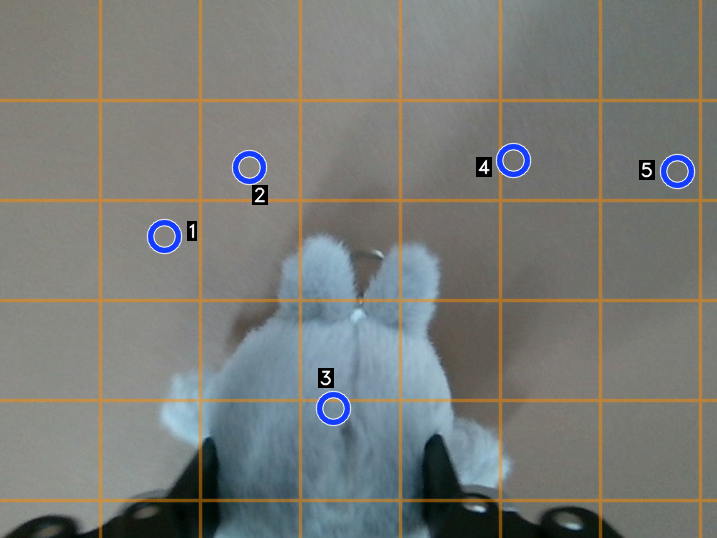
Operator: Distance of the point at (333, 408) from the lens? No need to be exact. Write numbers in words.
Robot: Thirteen centimetres.
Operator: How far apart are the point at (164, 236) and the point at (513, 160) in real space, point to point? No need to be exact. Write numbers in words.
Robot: Thirteen centimetres.
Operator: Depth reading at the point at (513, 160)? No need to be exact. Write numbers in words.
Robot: Seventeen centimetres.
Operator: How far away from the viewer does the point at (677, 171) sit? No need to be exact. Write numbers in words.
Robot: Sixteen centimetres.
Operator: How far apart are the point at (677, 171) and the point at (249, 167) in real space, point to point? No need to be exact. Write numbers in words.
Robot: Fifteen centimetres.
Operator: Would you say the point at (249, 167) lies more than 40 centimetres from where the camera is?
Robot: No.
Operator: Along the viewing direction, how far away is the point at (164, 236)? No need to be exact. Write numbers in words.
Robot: Eighteen centimetres.
